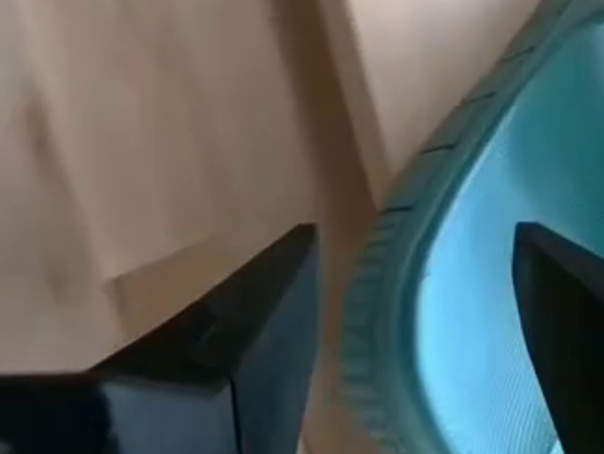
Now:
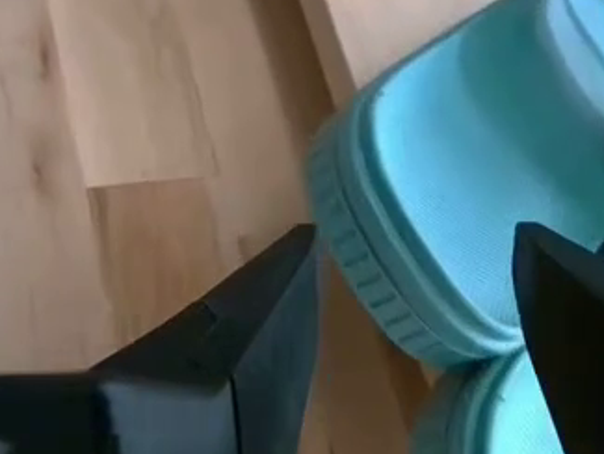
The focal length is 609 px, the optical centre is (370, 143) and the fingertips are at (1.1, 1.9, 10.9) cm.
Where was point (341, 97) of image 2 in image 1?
[378, 187]
